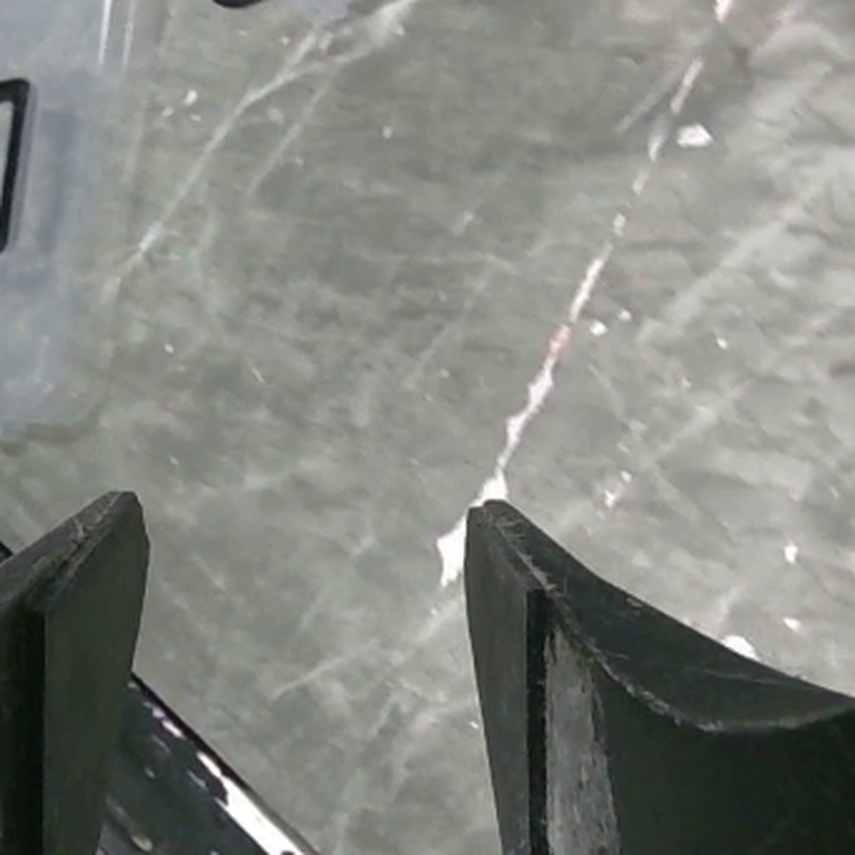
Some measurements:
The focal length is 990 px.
Question: Tell me how far the end effector's fingertips are from the lid located at [13, 111]. Reply in plain English.
Answer: roughly 0.346 m

